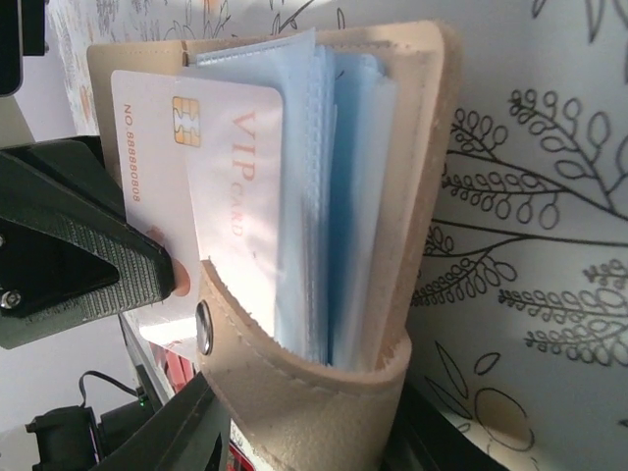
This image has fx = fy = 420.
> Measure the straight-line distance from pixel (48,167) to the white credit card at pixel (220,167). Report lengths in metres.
About 0.077 metres.
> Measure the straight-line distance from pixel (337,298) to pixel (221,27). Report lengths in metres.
About 0.089 metres.
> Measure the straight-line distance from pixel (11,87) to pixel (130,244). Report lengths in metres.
About 0.083 metres.
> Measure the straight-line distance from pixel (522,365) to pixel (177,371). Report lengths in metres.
About 0.308 metres.
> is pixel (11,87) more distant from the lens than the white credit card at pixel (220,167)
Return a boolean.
True
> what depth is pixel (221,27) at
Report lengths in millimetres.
About 122 millimetres.
